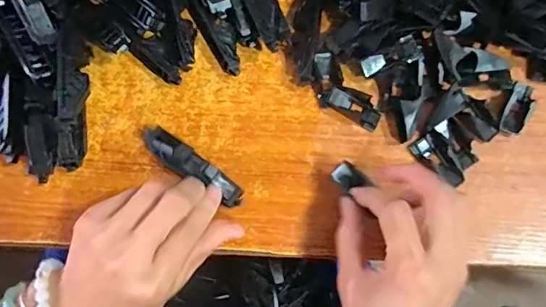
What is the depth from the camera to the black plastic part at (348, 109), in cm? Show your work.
Edge pixels: (319, 93), (377, 124)
Physical size parallel to the image plane ~ 4.8 cm
Size in pixels = sqrt((377 - 319)**2 + (124 - 93)**2) = 66 px
Focal length ~ 470 px
Depth = focal length * physical size / size in pixels = 470 * 4.8 / 66 = 34.2 cm
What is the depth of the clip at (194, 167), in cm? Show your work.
Edge pixels: (142, 132), (242, 199)
Physical size parallel to the image plane ~ 8.1 cm
Size in pixels = sqrt((242 - 142)**2 + (199 - 132)**2) = 120 px
Depth = focal length * physical size / size in pixels = 470 * 8.1 / 120 = 31.7 cm
